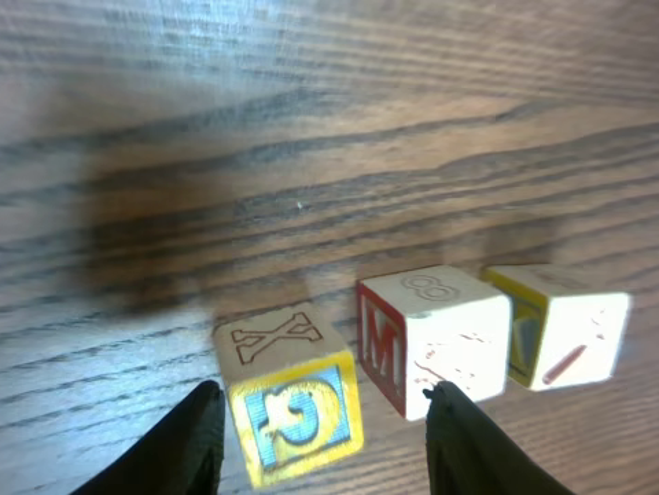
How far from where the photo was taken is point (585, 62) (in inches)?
5.57

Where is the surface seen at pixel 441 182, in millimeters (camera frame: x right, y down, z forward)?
(34, -20, 135)

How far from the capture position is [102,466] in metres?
0.122

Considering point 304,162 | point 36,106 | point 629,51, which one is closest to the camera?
point 36,106

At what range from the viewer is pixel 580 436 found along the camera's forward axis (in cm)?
19.1

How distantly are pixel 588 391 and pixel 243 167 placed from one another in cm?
16.8

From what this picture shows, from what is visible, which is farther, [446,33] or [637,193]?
[637,193]

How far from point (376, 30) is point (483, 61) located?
0.035 metres

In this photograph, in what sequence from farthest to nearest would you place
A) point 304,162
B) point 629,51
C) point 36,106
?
point 629,51 > point 304,162 > point 36,106

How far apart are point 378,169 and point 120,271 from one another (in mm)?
73

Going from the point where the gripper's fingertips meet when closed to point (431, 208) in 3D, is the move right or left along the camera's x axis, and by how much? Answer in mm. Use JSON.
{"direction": "right", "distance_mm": 34}

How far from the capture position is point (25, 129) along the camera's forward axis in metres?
0.095

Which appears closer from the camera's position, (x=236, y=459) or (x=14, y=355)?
(x=14, y=355)

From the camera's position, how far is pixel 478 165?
138mm

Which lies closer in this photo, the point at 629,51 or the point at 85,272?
the point at 85,272

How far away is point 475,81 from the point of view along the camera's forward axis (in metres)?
0.130

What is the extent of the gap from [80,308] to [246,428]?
51 millimetres

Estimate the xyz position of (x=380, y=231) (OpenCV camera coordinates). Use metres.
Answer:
(0.015, -0.005, 0.132)

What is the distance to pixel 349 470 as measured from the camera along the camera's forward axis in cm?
15.3

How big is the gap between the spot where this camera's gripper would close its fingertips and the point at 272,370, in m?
0.012

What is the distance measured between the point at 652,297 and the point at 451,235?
0.348 ft

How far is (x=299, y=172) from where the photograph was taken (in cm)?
11.9

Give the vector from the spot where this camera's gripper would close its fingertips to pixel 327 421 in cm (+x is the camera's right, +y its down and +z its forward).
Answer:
(0.2, 0.7, 1.0)

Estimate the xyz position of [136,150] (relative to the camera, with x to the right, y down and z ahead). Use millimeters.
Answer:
(-45, -23, 104)

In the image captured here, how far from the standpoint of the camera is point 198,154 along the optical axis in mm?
109

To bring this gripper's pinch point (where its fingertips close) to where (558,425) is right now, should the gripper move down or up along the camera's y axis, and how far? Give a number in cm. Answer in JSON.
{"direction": "down", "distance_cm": 3.9}

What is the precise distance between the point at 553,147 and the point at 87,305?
0.146m
